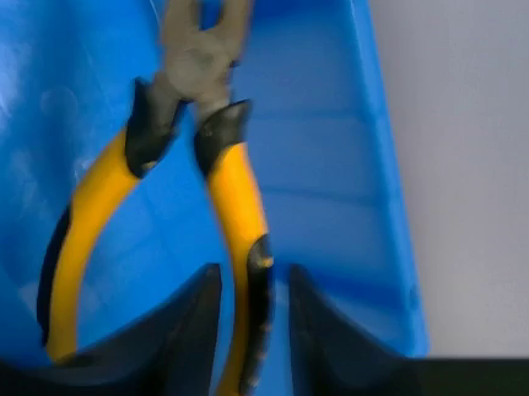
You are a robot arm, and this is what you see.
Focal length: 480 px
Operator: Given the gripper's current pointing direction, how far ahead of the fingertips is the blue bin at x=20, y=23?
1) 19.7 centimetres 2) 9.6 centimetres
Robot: 2)
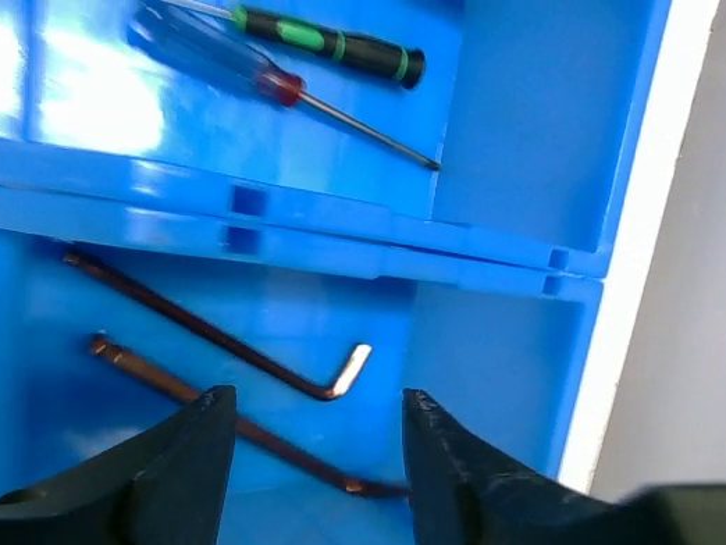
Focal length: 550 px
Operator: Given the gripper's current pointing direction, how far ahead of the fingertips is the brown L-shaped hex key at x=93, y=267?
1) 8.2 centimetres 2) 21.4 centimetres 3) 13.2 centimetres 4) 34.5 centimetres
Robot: 1)
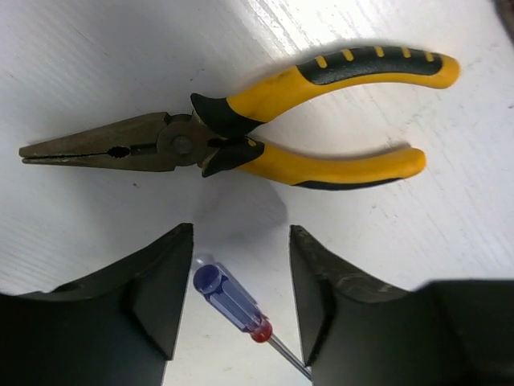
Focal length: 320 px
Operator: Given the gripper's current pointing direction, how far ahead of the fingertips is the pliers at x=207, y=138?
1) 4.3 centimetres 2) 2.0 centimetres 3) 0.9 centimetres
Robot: 3)
